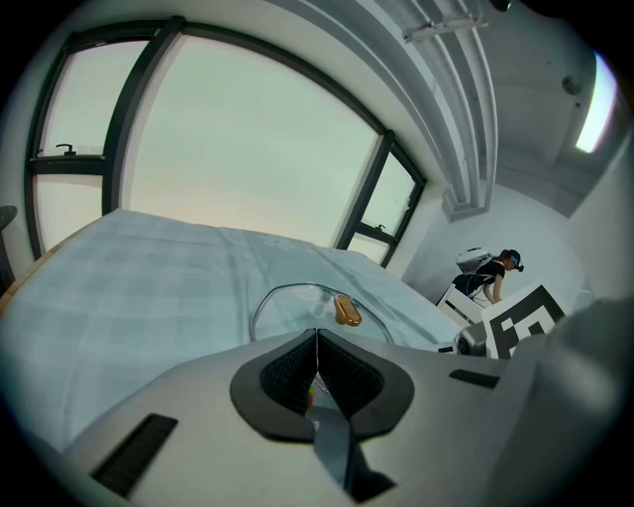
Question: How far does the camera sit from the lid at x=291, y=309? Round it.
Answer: 30 centimetres

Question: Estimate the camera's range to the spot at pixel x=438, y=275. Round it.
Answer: 194 centimetres

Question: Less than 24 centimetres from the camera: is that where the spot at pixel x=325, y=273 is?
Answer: No

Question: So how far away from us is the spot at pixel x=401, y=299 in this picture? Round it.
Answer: 54 centimetres

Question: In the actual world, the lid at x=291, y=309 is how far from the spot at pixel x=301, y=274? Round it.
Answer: 16 centimetres

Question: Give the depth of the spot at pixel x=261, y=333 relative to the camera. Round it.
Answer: 22 centimetres

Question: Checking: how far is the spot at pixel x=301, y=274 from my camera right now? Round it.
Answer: 45 centimetres

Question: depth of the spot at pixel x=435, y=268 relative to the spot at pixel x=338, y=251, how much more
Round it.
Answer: 120 centimetres

